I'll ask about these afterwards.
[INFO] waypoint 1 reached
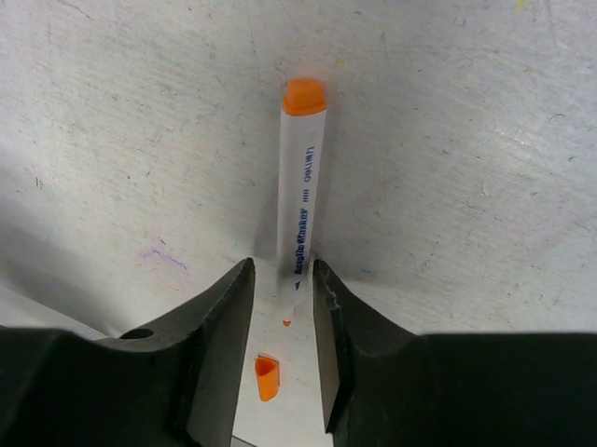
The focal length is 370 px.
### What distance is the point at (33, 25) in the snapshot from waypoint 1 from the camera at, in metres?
Approx. 0.122 meters

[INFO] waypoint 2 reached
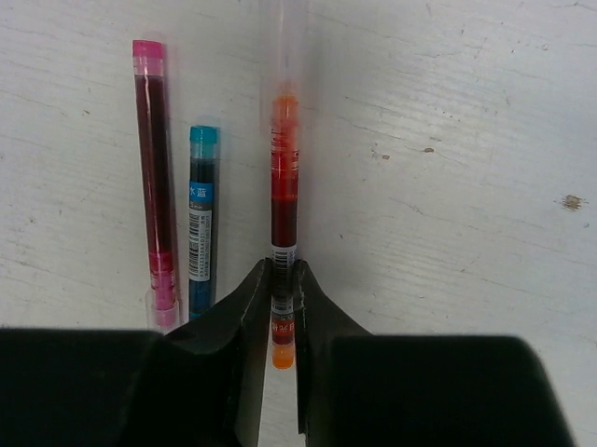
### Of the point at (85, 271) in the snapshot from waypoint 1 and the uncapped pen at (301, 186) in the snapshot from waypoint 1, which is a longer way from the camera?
The point at (85, 271) in the snapshot from waypoint 1

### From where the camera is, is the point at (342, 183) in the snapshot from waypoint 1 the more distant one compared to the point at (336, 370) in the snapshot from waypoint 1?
Yep

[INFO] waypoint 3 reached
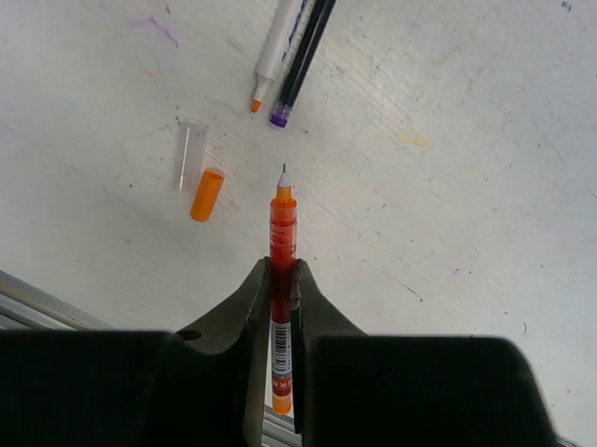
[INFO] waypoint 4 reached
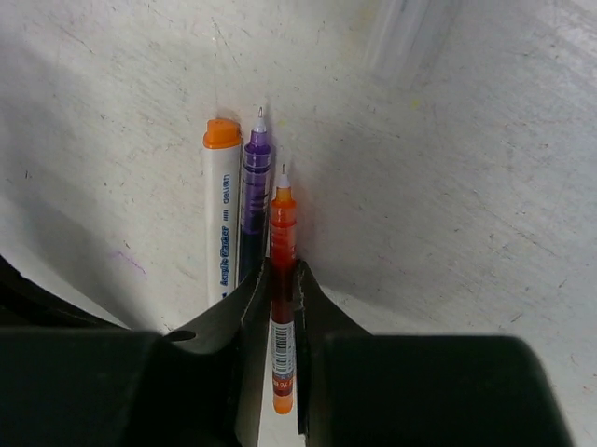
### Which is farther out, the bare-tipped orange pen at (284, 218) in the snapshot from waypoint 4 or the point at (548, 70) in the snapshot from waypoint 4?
The bare-tipped orange pen at (284, 218) in the snapshot from waypoint 4

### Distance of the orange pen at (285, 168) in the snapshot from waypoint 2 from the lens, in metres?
Approx. 0.127 meters

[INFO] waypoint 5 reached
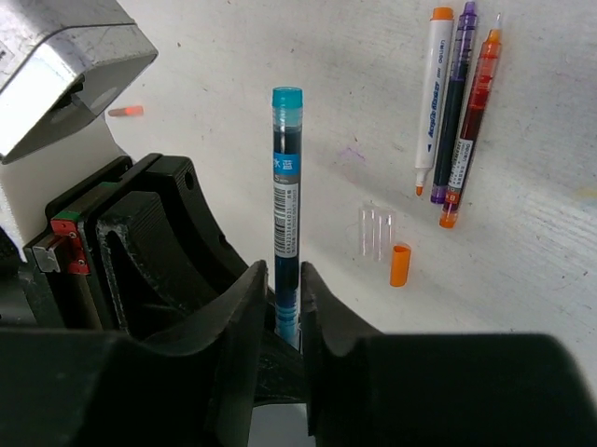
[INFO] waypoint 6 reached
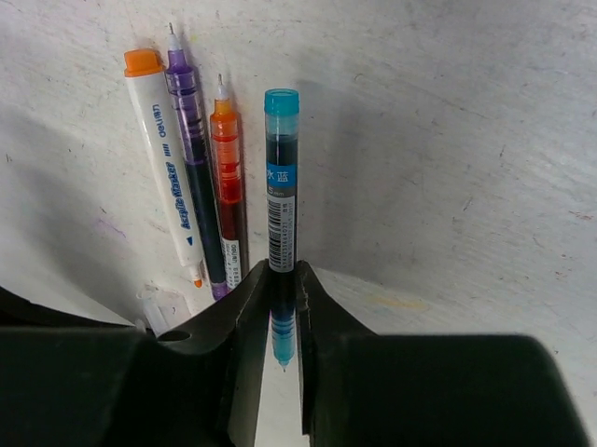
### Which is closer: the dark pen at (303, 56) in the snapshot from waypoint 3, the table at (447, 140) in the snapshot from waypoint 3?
The dark pen

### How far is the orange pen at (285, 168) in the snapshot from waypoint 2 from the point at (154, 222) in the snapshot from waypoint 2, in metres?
Approx. 0.056 meters

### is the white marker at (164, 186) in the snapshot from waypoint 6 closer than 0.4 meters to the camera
Yep

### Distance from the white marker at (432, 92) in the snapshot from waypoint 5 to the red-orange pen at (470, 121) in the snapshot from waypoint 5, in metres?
Approx. 0.029 meters

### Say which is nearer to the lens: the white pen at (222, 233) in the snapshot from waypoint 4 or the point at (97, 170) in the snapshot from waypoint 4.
The white pen at (222, 233) in the snapshot from waypoint 4

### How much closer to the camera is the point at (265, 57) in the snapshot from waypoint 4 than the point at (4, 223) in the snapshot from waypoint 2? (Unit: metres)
0.043 meters

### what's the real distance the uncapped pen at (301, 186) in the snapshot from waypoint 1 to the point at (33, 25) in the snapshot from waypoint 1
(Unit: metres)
Approx. 0.105 meters

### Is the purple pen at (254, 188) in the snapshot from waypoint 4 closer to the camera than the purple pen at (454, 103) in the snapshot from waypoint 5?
Yep

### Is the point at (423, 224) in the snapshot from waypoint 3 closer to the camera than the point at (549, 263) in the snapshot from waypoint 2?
Nope

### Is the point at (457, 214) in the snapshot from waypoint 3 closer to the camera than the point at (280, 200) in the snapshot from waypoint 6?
Nope

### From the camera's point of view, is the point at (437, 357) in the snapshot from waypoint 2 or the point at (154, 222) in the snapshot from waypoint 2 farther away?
The point at (154, 222) in the snapshot from waypoint 2

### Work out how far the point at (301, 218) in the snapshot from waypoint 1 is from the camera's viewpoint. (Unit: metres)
Approx. 0.125 meters

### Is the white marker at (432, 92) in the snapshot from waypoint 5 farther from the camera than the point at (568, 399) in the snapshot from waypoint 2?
Yep

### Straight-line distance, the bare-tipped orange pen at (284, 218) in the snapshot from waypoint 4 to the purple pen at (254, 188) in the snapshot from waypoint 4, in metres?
Approx. 0.015 meters

